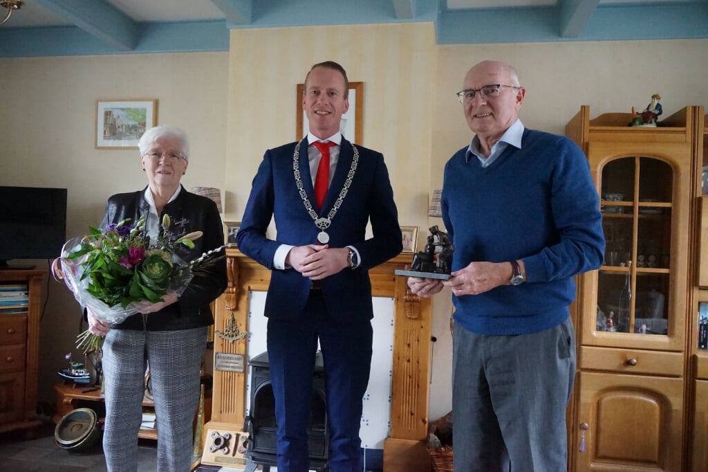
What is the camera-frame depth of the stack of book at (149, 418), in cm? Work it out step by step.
Edge pixels: (148, 409), (148, 430)
Physical size across the view ≈ 12.8 cm
Apparent size = 430 − 409 = 21 px
Focal length ≈ 490 px
Depth = focal length × physical size / apparent size = 490 × 12.8 / 21 = 298.7 cm
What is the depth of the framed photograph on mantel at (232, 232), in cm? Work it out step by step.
Edge pixels: (232, 221), (231, 247)
Physical size across the view ≈ 16.0 cm
Apparent size = √((232 − 231)² + (247 − 221)²) = 26 px
Depth = focal length × physical size / apparent size = 490 × 16.0 / 26 = 301.5 cm
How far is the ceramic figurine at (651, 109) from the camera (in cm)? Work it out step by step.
Edge pixels: (631, 110), (662, 110)
Physical size across the view ≈ 18.1 cm
Apparent size = 662 − 631 = 31 px
Depth = focal length × physical size / apparent size = 490 × 18.1 / 31 = 286.1 cm
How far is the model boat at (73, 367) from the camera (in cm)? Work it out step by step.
Edge pixels: (57, 373), (90, 373)
Physical size across the view ≈ 22.1 cm
Apparent size = 90 − 57 = 33 px
Depth = focal length × physical size / apparent size = 490 × 22.1 / 33 = 328.2 cm
